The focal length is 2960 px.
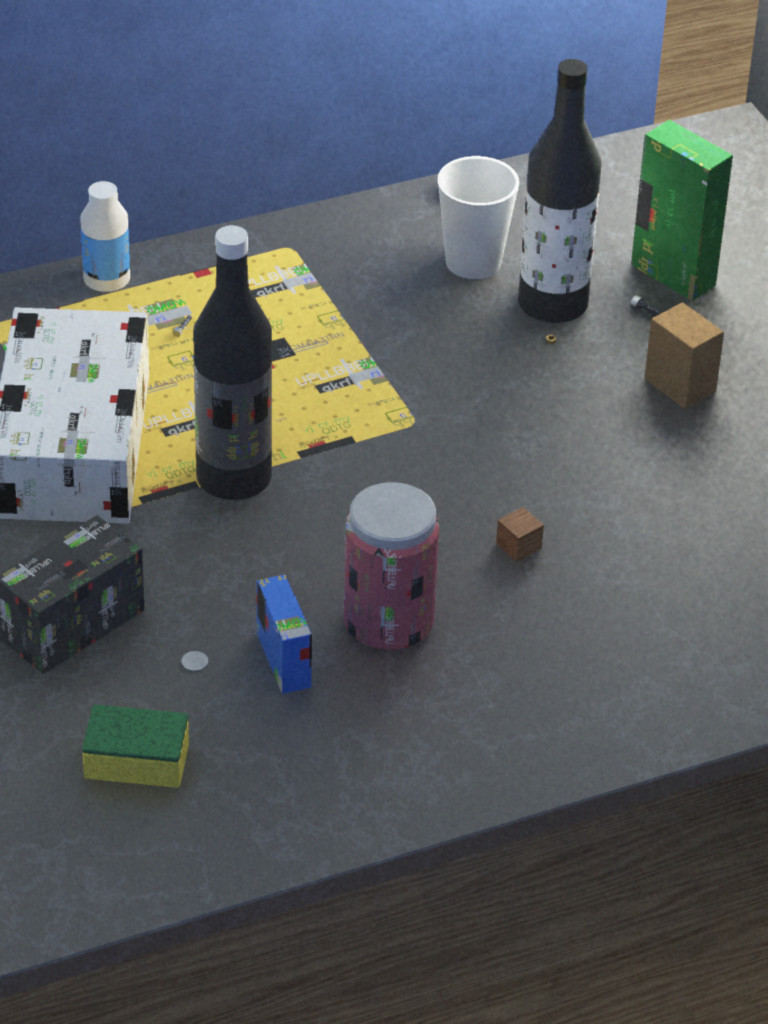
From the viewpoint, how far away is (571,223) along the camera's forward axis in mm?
3077

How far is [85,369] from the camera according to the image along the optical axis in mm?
2957

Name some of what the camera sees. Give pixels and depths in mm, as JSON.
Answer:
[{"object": "box", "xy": [72, 414], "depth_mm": 2906}, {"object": "jar", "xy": [390, 566], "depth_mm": 2718}]

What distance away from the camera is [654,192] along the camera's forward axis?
3157 millimetres

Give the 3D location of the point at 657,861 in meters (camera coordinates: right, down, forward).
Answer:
(0.315, 0.402, 3.412)

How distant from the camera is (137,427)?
2967 millimetres

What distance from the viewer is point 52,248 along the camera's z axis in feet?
11.609

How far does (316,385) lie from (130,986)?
0.709 m

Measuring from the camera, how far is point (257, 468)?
2.930 meters

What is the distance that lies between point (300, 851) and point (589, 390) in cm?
69.8

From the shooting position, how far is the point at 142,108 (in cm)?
345.7

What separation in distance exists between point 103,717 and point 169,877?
0.170 metres

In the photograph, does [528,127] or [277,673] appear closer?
[277,673]

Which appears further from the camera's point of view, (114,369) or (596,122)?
(596,122)

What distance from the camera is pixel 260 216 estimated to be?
328.9cm

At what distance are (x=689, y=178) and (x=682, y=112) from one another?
1433 mm

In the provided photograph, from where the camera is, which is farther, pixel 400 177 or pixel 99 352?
pixel 400 177

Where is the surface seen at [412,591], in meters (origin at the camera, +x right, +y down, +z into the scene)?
(0.026, 0.074, 2.746)
